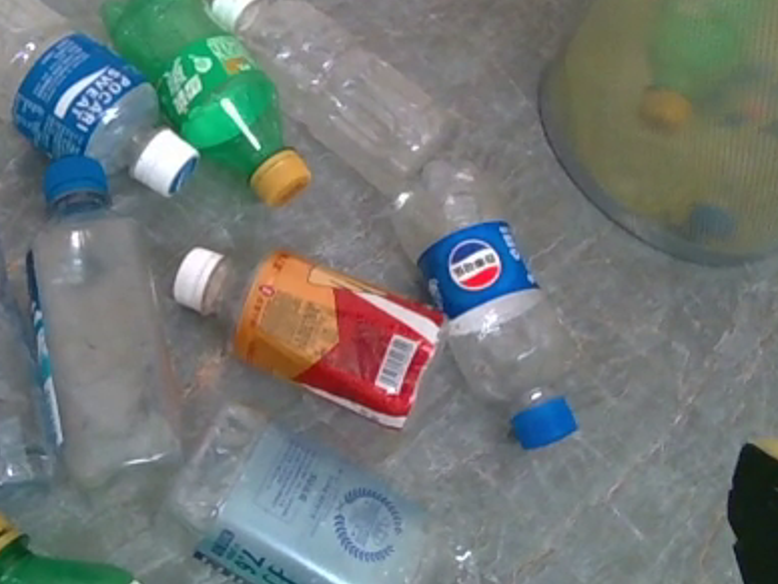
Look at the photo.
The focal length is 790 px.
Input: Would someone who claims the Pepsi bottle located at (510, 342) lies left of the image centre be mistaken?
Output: Yes
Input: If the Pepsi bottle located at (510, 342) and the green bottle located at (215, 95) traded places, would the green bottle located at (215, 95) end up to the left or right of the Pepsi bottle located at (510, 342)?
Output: Right
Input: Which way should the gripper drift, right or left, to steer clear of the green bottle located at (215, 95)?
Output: Right
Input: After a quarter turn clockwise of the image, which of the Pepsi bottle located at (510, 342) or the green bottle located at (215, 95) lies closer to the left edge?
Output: The Pepsi bottle
